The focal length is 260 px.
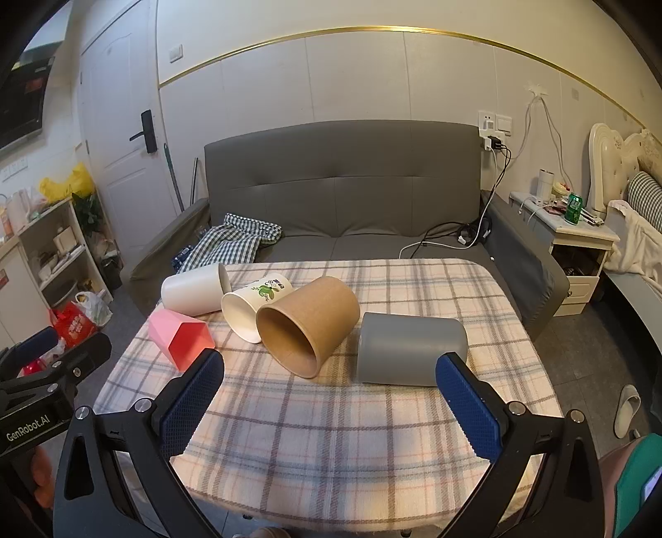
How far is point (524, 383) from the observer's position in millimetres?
210

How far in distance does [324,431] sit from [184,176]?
1.357 meters

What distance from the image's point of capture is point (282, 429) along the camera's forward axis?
21.2cm

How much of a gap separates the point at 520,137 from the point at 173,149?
1.682 meters

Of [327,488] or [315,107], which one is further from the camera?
[315,107]

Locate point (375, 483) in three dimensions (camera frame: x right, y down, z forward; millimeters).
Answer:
(37, 172, 160)

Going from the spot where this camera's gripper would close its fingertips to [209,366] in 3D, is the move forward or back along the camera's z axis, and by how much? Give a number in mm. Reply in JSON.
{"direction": "back", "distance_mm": 41}

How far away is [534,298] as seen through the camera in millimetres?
521

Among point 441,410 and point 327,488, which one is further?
point 441,410

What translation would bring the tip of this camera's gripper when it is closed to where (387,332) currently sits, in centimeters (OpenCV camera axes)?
(4.9, 1.2, 9.1)

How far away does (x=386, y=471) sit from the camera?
0.169 meters

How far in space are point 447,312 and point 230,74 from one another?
4.017ft

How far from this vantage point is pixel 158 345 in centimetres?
26.3

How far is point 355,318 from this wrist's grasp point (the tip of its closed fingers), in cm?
15.0

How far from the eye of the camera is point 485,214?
2.720 ft

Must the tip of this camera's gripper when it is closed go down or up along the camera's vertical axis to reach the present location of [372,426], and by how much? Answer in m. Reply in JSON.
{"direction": "down", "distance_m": 0.102}

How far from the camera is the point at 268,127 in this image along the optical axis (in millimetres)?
938

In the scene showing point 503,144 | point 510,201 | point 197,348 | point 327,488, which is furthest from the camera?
point 510,201

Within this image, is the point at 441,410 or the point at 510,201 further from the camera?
the point at 510,201

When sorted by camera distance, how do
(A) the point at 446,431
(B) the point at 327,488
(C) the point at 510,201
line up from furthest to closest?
(C) the point at 510,201 → (A) the point at 446,431 → (B) the point at 327,488

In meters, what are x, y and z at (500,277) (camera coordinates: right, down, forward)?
(0.546, -0.003, 0.692)

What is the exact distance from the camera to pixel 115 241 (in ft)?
4.745

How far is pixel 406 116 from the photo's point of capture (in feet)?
2.756

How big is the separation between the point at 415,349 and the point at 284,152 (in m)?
0.920

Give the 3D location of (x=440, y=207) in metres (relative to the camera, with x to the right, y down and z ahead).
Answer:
(0.418, -0.269, 0.890)

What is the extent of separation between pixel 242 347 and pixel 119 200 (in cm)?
172.7

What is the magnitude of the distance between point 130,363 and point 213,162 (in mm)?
957
